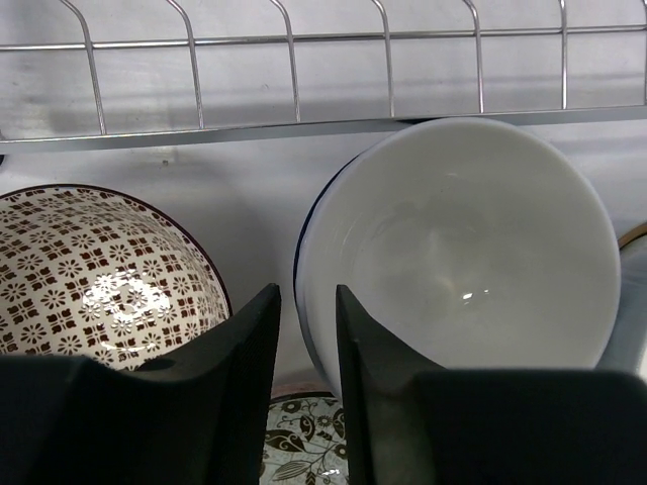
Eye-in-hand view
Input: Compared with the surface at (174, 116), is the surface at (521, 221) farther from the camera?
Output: No
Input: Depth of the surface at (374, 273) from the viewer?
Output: 18.4cm
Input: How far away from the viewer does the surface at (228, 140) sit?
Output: 19.4cm
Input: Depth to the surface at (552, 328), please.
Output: 15.7cm
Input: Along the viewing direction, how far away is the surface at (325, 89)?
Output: 20.2cm
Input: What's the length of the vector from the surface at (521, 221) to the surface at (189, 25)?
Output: 17.0cm
